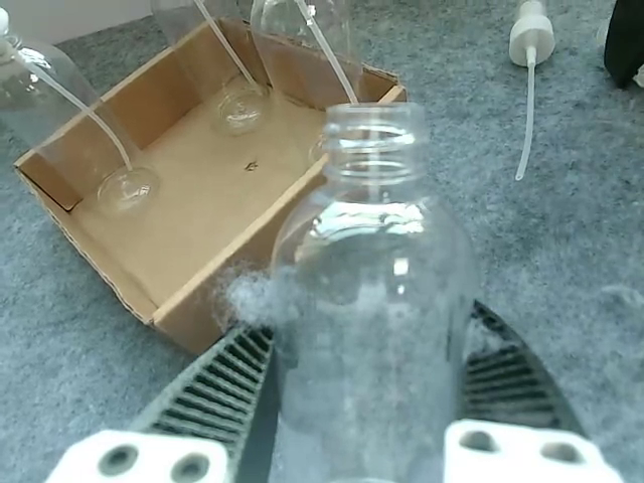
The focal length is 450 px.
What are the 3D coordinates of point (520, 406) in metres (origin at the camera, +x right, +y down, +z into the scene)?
(0.037, 0.031, 0.086)

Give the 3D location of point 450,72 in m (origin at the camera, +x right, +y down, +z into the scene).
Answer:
(0.076, -0.099, 0.270)

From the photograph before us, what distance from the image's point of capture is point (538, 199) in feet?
0.69

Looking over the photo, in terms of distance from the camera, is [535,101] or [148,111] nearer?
[535,101]

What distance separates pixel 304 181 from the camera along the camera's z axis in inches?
7.53

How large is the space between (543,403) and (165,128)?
0.28 m

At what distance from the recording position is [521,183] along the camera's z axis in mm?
216

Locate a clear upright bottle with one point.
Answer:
(372, 303)

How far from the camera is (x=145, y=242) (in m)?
0.25

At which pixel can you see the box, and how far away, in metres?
[192,253], 0.236 metres

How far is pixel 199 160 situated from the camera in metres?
0.28

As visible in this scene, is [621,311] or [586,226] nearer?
[621,311]

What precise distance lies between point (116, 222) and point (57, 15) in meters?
0.25

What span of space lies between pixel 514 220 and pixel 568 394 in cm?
7.7

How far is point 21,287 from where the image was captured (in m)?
0.25

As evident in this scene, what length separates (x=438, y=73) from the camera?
0.27m

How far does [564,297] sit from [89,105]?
236 mm

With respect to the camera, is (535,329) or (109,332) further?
(109,332)

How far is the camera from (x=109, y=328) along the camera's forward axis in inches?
8.81
